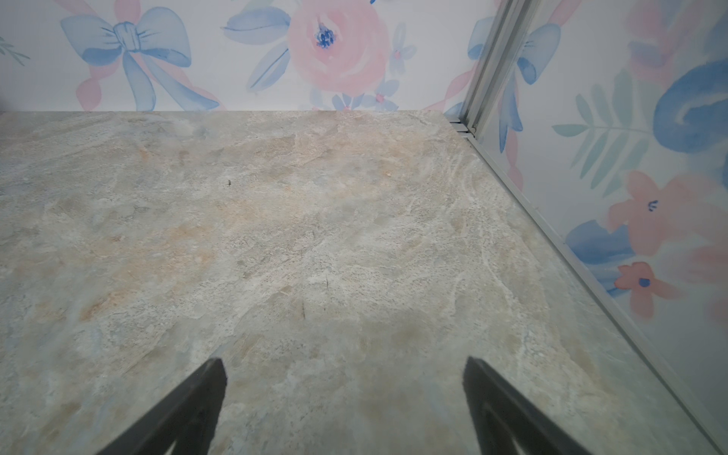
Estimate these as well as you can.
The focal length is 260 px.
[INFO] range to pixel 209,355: 16 centimeters
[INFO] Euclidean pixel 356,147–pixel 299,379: 26 centimeters
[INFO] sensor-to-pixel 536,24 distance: 33 centimeters
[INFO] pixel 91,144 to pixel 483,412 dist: 43 centimeters
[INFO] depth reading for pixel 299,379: 16 centimeters
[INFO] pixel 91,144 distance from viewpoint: 30 centimeters
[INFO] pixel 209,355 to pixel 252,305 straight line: 4 centimeters
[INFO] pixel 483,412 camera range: 7 centimeters
